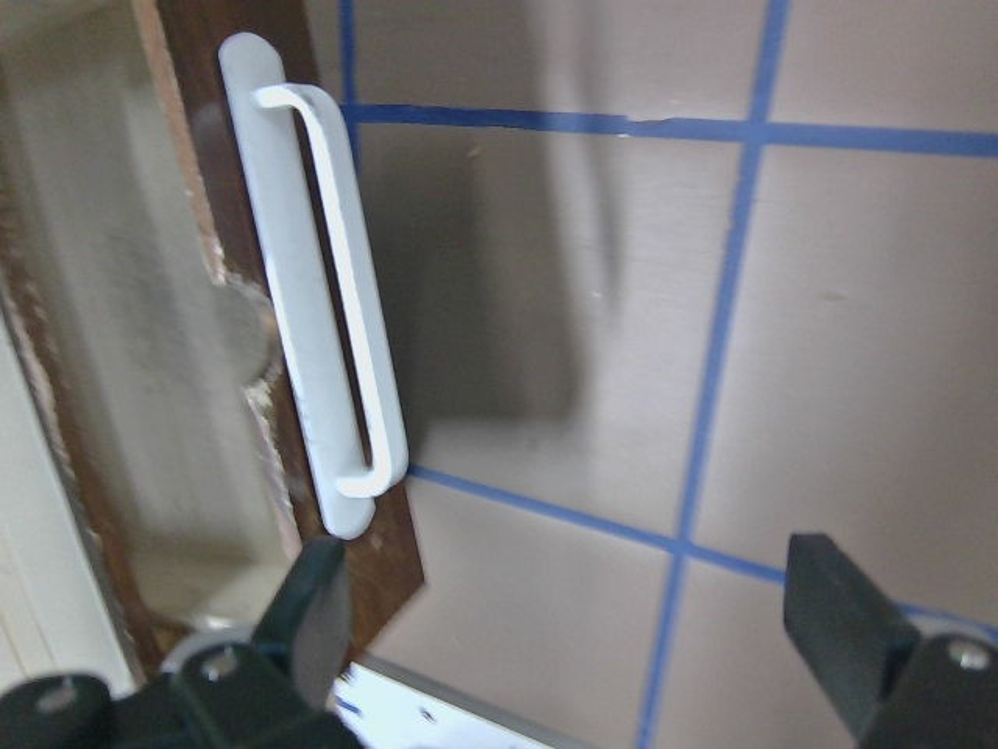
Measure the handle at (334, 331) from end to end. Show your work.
True span ≈ 19.2 cm
Edge pixels: (272, 47), (373, 509)
Apparent span = √((373 − 272)² + (509 − 47)²) = 473 px
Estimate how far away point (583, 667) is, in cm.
50.3
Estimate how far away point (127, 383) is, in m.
0.383
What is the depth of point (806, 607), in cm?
13.4
